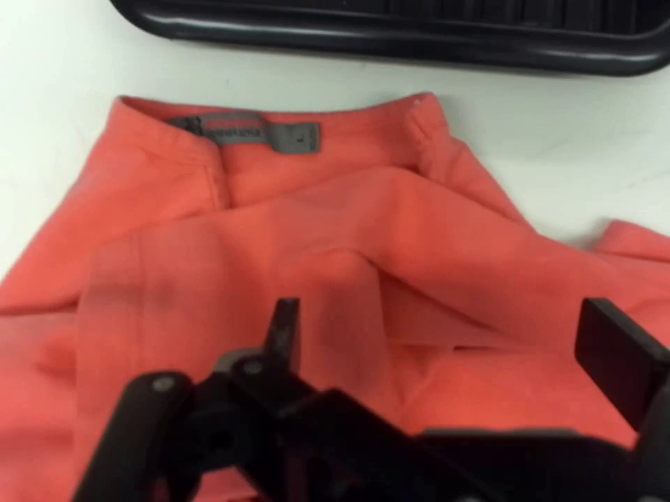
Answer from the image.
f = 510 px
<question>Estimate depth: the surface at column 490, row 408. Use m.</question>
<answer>0.194 m</answer>
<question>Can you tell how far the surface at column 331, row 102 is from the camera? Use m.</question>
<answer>0.223 m</answer>
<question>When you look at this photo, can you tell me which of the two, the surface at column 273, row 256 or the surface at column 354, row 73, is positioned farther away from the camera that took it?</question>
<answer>the surface at column 354, row 73</answer>
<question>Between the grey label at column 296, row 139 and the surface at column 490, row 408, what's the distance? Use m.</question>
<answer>0.133 m</answer>
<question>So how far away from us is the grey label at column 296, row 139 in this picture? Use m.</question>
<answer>0.216 m</answer>
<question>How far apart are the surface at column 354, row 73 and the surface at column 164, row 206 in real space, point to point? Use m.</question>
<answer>0.099 m</answer>
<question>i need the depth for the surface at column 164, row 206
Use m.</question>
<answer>0.202 m</answer>
